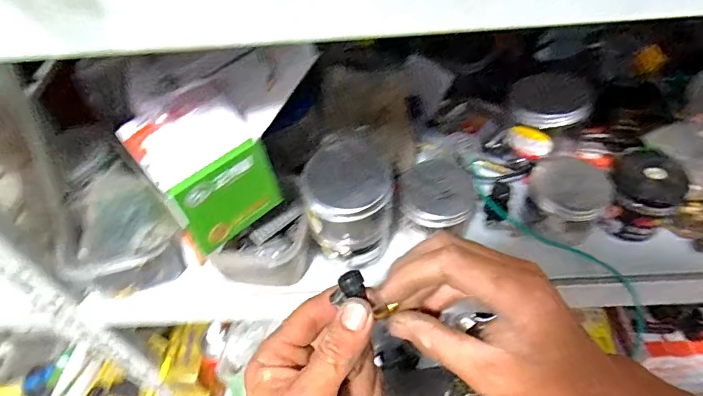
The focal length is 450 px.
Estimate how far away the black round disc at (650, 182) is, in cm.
48.6
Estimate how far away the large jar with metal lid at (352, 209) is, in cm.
47.3
